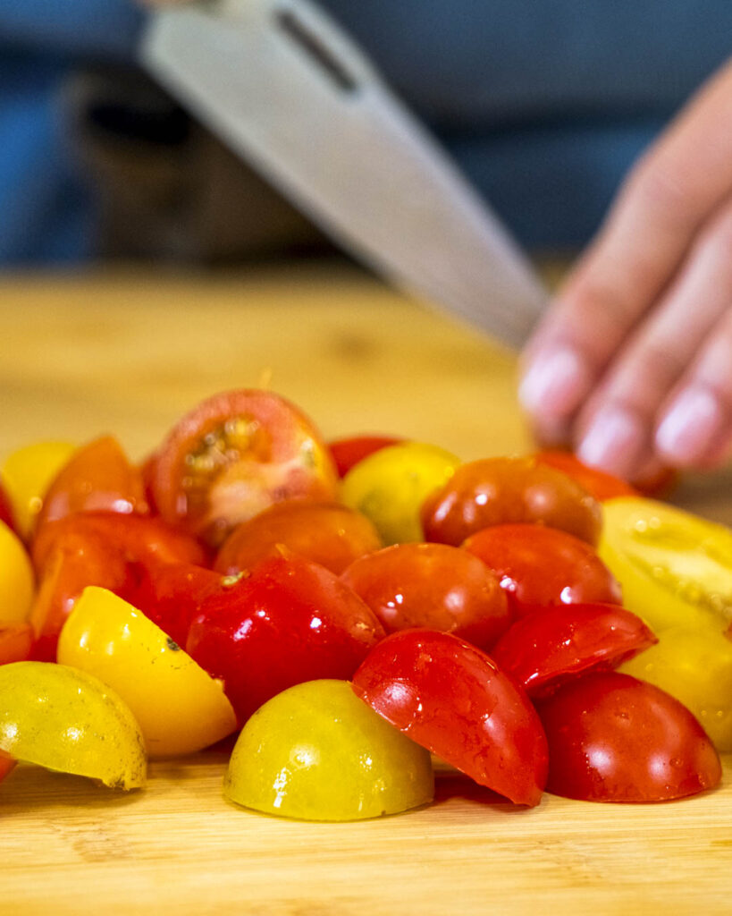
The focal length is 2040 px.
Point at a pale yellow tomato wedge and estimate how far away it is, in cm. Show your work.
Position in the image: (326, 759)
Opposite edges: (235, 748), (431, 771)
Size in pixels = √((431 - 235)² + (771 - 748)²) = 197 px
Actual size ≈ 2.6 cm
Depth = focal length · actual size / size in pixels = 2040 · 2.6 / 197 = 26.9 cm
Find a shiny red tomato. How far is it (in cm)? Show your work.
Position in the image: (280, 631)
Opposite edges: (189, 654), (370, 610)
Size in pixels = √((370 - 189)² + (654 - 610)²) = 186 px
Actual size ≈ 2.6 cm
Depth = focal length · actual size / size in pixels = 2040 · 2.6 / 186 = 28.5 cm
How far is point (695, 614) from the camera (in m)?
0.315
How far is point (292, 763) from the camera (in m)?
0.269
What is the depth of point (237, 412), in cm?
33.3
